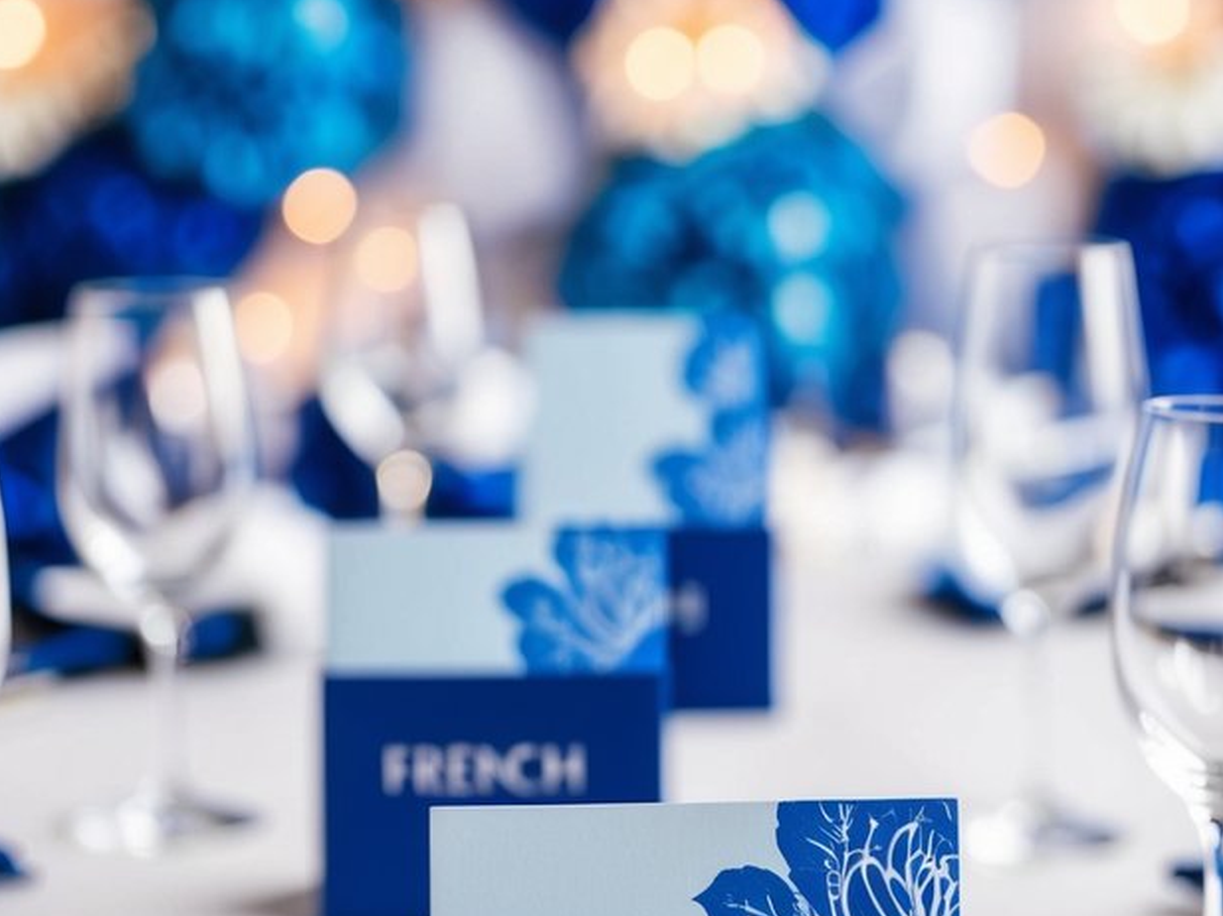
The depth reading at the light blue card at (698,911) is 1.032 meters.
